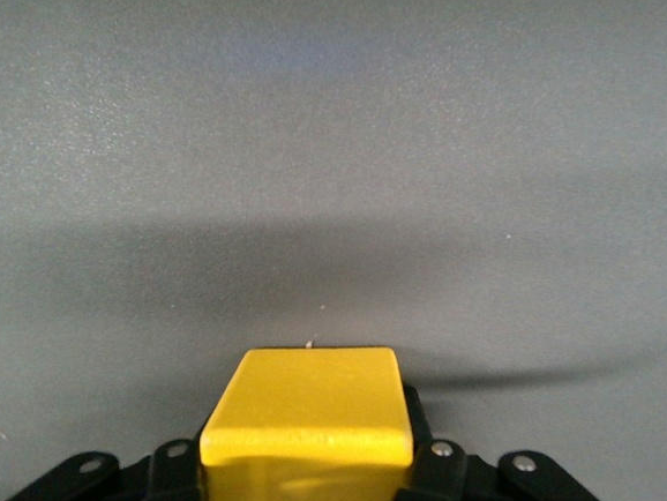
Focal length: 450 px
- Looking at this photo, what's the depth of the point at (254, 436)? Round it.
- Estimated at 10 cm.
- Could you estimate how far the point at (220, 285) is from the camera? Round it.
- It's 15 cm away.
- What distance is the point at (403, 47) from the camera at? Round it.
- Depth: 13 cm.
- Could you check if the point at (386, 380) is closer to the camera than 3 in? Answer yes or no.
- no
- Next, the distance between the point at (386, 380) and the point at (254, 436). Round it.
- Roughly 4 cm in a straight line.
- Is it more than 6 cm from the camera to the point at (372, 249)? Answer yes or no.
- yes
